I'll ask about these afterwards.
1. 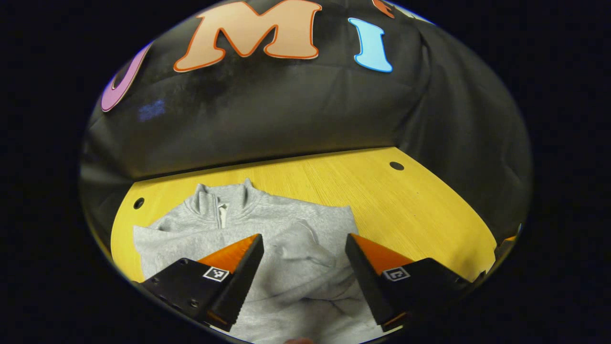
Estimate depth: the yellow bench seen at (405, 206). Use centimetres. 28.9 centimeters
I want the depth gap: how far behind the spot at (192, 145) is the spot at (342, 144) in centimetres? 15.6 centimeters
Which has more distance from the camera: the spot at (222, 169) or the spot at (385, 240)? the spot at (222, 169)
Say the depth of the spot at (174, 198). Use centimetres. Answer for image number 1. 27.0 centimeters
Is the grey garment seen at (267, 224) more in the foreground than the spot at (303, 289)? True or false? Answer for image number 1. false
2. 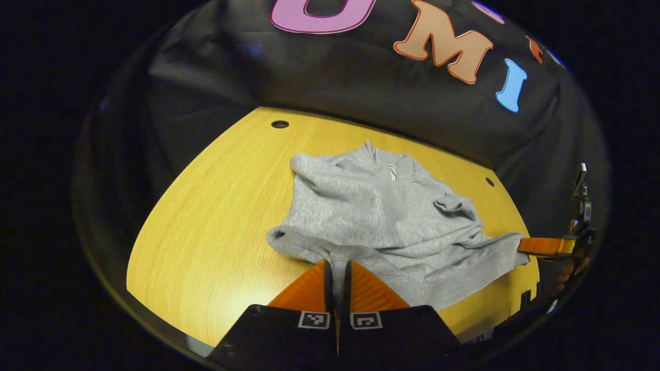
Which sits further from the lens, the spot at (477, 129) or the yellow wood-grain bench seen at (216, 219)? the spot at (477, 129)
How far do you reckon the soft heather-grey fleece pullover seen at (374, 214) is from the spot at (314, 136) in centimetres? 31.4 centimeters
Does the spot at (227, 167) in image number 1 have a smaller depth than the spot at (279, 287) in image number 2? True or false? false
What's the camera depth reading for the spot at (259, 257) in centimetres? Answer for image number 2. 22.4 centimeters
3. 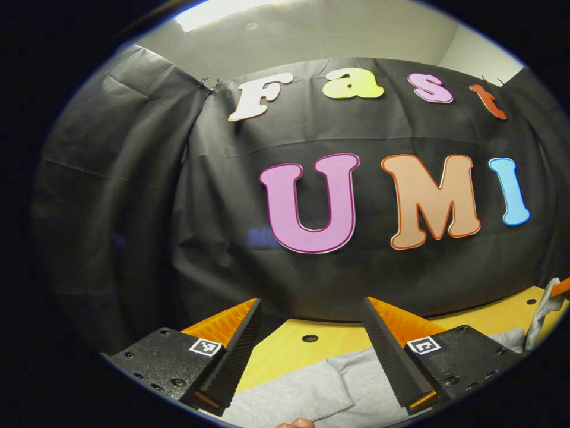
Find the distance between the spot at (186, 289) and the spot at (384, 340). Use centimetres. 74.0 centimeters
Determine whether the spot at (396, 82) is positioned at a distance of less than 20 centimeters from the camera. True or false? false
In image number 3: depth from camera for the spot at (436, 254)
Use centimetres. 40.3 centimeters
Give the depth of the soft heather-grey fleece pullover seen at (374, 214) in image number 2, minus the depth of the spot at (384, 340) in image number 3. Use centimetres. 18.8 centimeters
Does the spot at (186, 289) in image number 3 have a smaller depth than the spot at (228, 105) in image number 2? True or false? false
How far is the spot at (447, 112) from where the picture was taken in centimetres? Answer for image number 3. 40.9 centimeters
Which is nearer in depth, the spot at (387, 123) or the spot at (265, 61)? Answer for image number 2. the spot at (265, 61)
